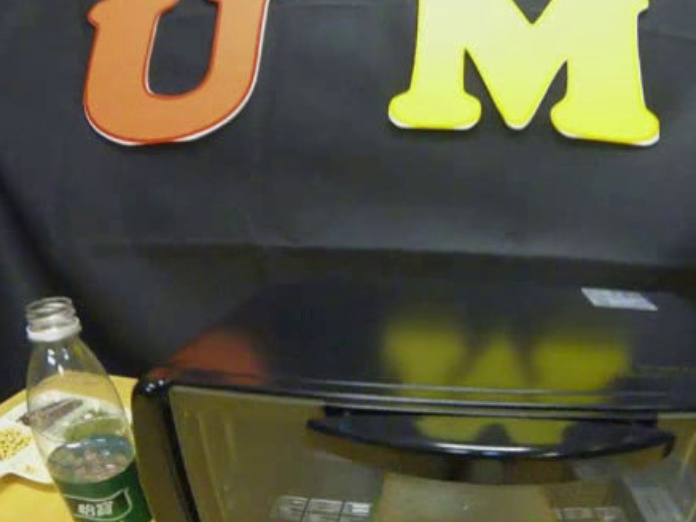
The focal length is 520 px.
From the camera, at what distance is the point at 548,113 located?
0.54 metres

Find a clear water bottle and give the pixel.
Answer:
(91, 471)

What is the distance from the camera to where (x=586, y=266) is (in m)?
0.54

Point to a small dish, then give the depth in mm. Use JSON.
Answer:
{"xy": [3, 449], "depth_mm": 362}

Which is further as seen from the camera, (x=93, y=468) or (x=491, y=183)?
(x=491, y=183)

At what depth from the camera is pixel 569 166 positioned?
0.54m

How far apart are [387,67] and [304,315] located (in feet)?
1.38

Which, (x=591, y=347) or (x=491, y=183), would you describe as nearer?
(x=591, y=347)

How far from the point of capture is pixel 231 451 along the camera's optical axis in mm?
183

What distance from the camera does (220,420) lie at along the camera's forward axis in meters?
0.18

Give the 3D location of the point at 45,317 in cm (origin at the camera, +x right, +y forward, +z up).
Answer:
(-15.5, 22.5, -2.6)

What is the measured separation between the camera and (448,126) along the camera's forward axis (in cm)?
56.3

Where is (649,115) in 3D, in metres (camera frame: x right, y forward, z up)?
(0.348, 0.514, 0.215)

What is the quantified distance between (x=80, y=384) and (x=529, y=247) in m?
0.48

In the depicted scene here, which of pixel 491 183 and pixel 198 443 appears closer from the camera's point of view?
pixel 198 443

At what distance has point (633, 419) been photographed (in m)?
0.15

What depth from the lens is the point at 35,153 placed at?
630 millimetres

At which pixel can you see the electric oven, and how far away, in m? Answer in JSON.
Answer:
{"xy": [459, 465], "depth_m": 0.142}

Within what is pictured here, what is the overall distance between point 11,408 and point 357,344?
1.565ft

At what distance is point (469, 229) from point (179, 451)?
0.45 meters
